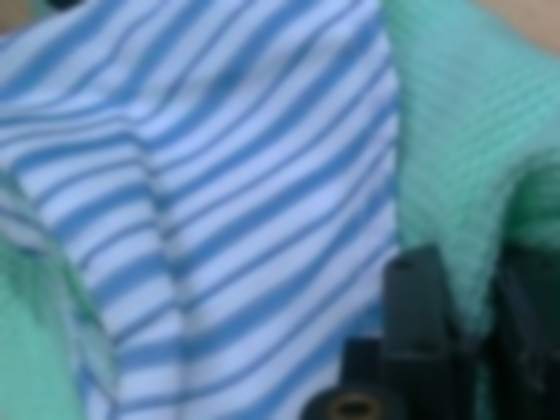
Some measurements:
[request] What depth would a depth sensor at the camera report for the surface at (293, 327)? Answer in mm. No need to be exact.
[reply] 116 millimeters
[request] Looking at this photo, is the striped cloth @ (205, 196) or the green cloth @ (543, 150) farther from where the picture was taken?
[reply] The striped cloth
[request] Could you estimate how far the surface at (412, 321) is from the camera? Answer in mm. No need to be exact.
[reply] 79 millimeters
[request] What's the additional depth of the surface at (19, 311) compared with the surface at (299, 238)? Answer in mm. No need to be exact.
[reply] 29 millimeters
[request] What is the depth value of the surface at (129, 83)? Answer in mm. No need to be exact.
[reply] 141 millimeters
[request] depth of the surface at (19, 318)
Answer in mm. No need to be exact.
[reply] 152 millimeters
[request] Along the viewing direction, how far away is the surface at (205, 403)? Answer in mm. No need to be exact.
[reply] 111 millimeters
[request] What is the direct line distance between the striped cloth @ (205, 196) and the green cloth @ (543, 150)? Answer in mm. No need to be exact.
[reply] 69 millimeters
